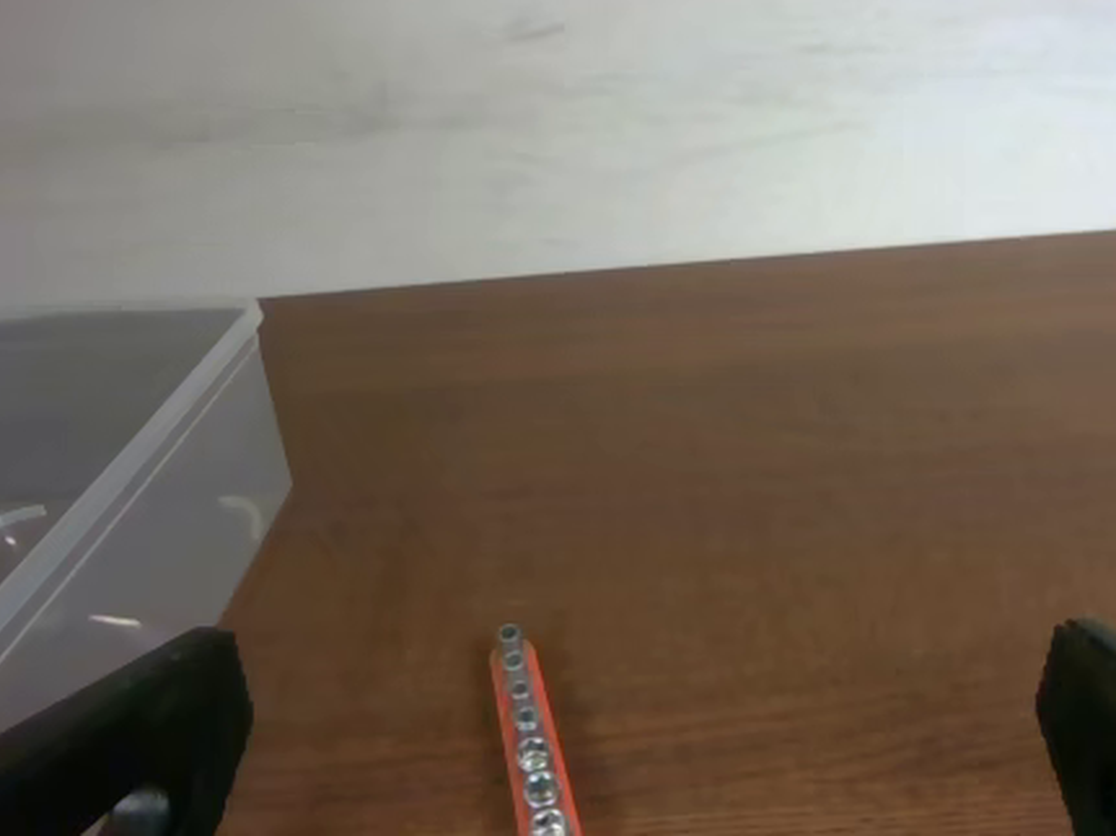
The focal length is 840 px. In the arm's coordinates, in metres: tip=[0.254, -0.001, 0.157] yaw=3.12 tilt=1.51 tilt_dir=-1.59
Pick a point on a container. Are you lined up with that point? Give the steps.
Container: pixel (58, 474)
Where the gripper would land if lowered vertically: below the image
Offset right in the image: about -0.306 m
Offset up in the image: about 0.268 m
Image right, in the arm's axes = (cos(yaw), sin(yaw)) = (cos(3.12), sin(3.12)) = (-1.000, 0.022)
Image up, in the arm's axes = (-sin(yaw), cos(yaw)) = (-0.022, -1.000)
Move = offset right * image right + offset up * image up = -0.306 * (-1.000, 0.022) + 0.268 * (-0.022, -1.000) = (0.300, -0.275) m
New position = tip + move = (0.254, -0.001) + (0.300, -0.275) = (0.554, -0.276) m
Length of the move = sqrt(0.300^2 + (-0.275)^2) = 0.407 m
Lined up (within 0.02 m)? 0.407 >= 0.02, so no
